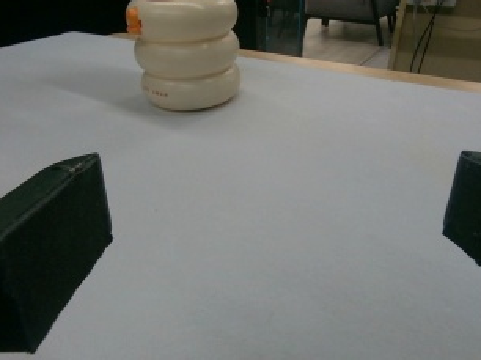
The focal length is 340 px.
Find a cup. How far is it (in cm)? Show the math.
Pixel: (184, 51)
Opposite edges: (136, 57), (237, 42)
Apparent span = sqrt((237 - 136)**2 + (57 - 42)**2) = 102 px
True span ~ 9.6 cm
Depth = focal length * true span / apparent span = 340 * 9.6 / 102 = 32.0 cm
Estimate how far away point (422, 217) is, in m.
0.203
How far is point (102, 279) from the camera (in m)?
0.175
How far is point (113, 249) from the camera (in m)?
0.191
